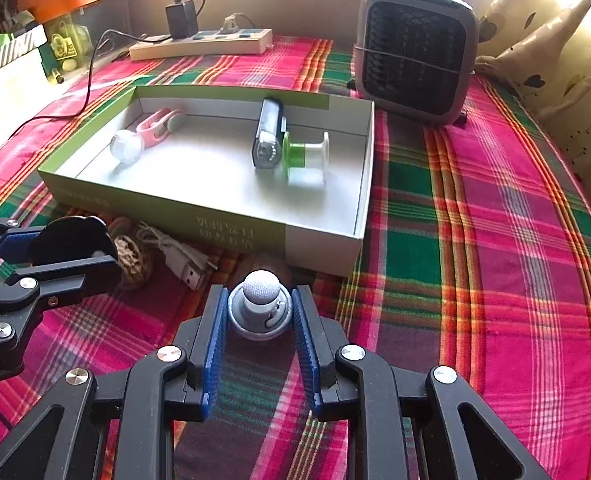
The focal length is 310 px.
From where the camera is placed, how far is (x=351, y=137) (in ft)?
0.822

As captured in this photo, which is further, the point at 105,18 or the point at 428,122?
the point at 105,18

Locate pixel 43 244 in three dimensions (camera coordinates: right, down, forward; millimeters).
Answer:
(-120, 5, 112)

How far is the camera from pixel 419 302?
161 mm

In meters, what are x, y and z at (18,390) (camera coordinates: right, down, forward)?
(-0.156, 0.094, 0.108)

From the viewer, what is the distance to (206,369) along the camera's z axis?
0.247 feet

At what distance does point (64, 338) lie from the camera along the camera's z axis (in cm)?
13.5

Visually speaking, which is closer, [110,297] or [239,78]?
[110,297]

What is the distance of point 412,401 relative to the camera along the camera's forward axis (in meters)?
0.069

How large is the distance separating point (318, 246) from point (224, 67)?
1.129ft

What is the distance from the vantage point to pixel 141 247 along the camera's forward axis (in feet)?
0.514

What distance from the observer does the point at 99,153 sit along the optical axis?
0.238 metres

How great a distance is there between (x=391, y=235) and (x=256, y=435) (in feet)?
0.454

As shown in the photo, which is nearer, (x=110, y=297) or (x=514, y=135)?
(x=110, y=297)

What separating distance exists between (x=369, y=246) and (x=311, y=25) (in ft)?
1.655

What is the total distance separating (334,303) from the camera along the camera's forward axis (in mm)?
161

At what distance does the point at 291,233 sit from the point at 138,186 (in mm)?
137

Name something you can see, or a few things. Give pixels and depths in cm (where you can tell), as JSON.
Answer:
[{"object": "small grey fan heater", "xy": [417, 55], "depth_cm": 22.6}, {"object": "black charger", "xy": [181, 17], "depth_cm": 38.1}, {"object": "white USB cable", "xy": [179, 257]}, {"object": "power strip", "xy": [204, 42], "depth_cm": 39.5}, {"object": "small grey knob-shaped gadget", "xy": [259, 305], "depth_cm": 10.3}]
